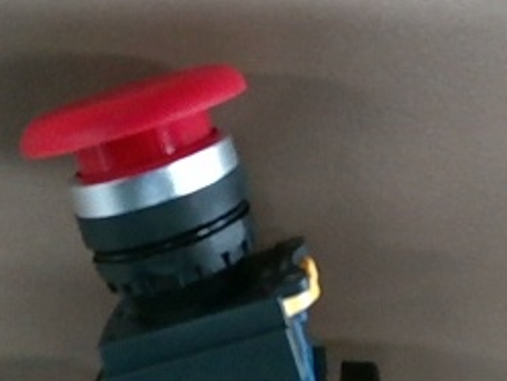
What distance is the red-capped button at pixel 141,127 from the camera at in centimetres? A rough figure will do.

13

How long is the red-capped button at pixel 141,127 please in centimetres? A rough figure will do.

3

